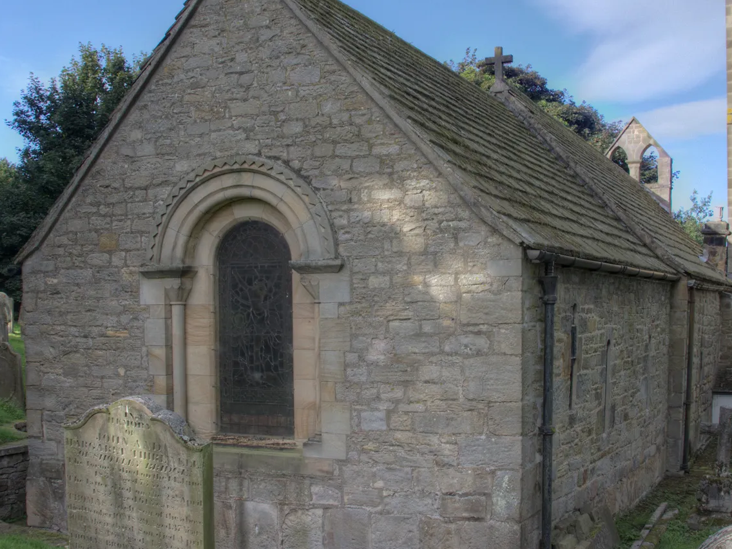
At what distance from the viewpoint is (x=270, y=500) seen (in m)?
8.57

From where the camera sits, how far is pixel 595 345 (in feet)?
32.1

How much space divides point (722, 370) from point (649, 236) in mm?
7250

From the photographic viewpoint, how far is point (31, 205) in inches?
1313

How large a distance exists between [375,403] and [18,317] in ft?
105

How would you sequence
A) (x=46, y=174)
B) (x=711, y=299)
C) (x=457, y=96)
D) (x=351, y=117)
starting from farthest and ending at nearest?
(x=46, y=174)
(x=711, y=299)
(x=457, y=96)
(x=351, y=117)

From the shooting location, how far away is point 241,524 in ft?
28.6

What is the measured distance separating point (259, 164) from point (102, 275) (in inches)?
95.1

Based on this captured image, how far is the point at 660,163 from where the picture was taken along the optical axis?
2282 centimetres

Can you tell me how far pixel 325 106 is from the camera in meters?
8.43

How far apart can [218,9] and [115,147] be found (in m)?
1.97

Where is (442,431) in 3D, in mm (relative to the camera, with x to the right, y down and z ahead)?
(720, 1472, 7815)

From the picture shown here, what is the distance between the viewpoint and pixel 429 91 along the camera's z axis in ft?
35.1

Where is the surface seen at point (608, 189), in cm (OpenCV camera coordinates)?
(457, -160, 1546)

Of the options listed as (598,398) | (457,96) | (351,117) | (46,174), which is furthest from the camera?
(46,174)

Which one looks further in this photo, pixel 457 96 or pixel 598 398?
pixel 457 96

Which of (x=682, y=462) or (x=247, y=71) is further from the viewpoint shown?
(x=682, y=462)

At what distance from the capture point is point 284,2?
862 centimetres

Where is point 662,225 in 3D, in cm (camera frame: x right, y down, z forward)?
(682, -112, 1886)

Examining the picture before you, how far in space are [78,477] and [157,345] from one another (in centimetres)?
286

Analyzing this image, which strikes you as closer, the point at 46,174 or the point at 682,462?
the point at 682,462

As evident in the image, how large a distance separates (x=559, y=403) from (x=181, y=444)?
13.8ft

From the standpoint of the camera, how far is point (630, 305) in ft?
37.9
